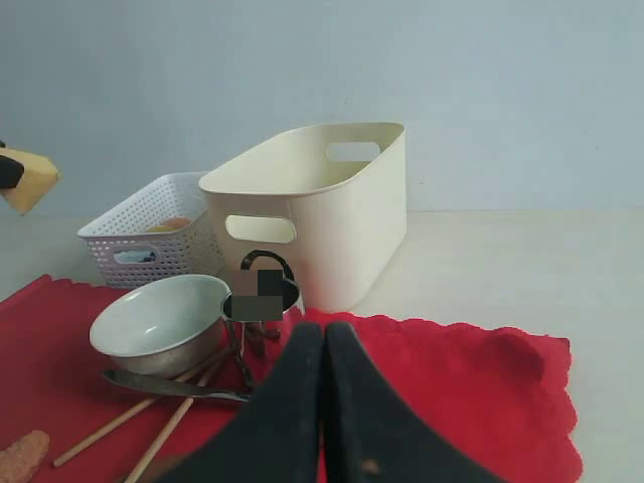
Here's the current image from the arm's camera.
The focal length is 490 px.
Does the end effector have to travel left to line up with the cloth at (488, 387)?
A) Yes
B) No

B

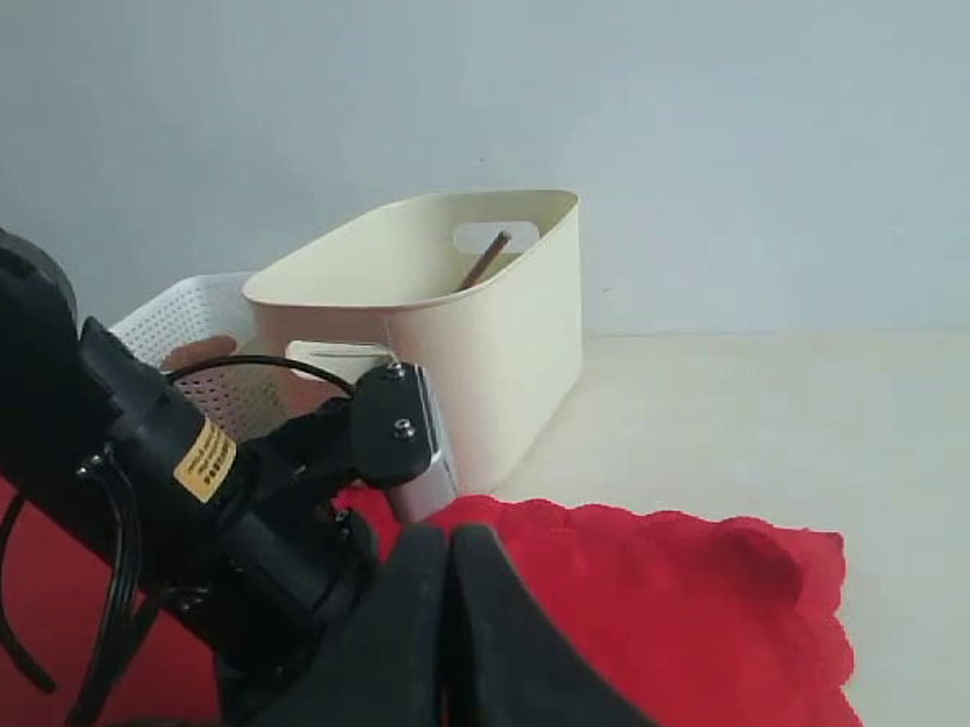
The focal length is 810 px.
Does the end effector have to travel left to line up with the cloth at (702, 618)?
A) No
B) Yes

A

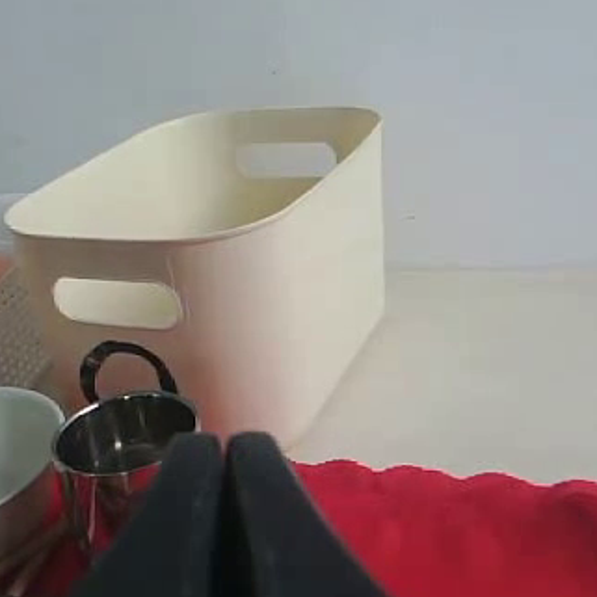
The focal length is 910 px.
Does the end effector have to travel left to line up with the cloth at (553, 584)?
A) Yes
B) No

B

